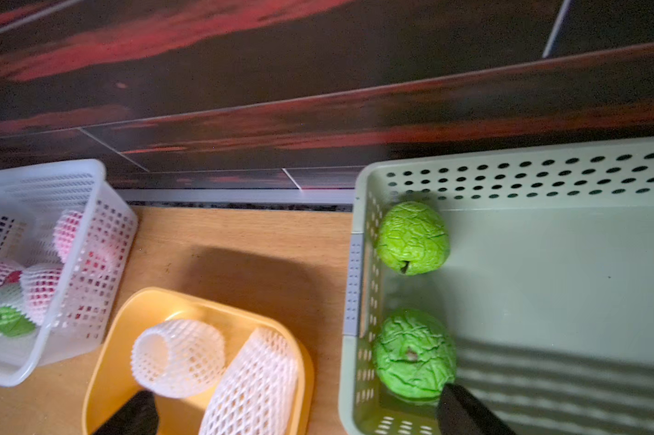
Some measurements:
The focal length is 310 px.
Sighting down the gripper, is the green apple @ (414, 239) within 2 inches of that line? No.
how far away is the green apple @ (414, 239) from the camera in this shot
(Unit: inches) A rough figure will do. About 10 inches.
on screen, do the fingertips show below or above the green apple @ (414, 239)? Below.
